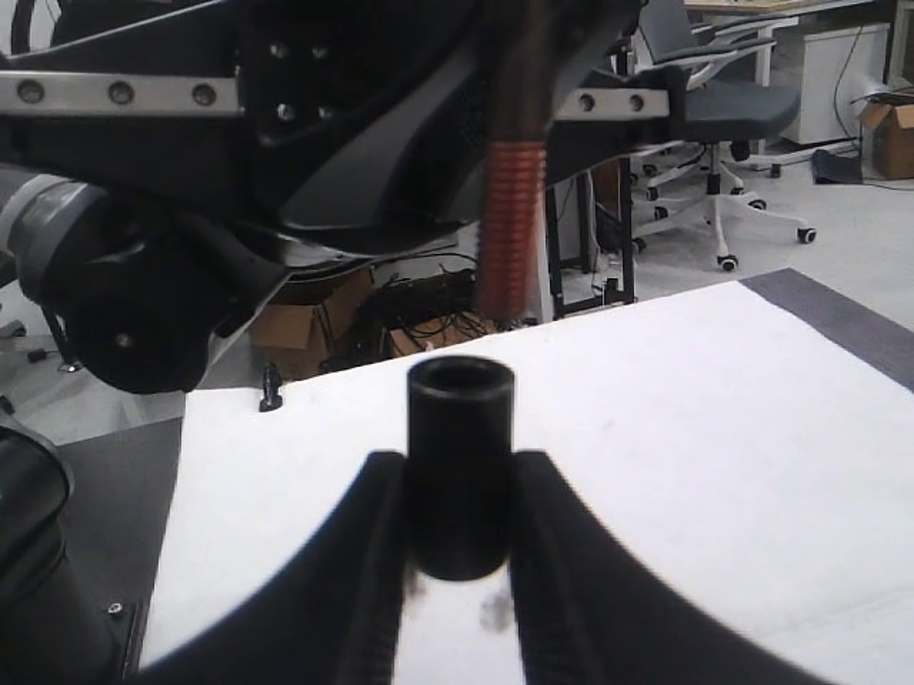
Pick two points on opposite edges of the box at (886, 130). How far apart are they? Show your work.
Real size ≈ 30.6 cm
Endpoints: (886, 104), (886, 177)
Size in the image = 177 - 104 = 73 px
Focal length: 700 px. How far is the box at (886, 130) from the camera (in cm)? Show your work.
Distance from the camera = focal length · real size / size in the image = 700 · 30.6 / 73 = 293.4 cm
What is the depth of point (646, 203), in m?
3.147
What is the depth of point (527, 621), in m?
0.100
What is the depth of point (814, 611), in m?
0.409
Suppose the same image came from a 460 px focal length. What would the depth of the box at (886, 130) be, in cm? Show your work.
Distance from the camera = focal length · real size / size in the image = 460 · 30.6 / 73 = 192.8 cm
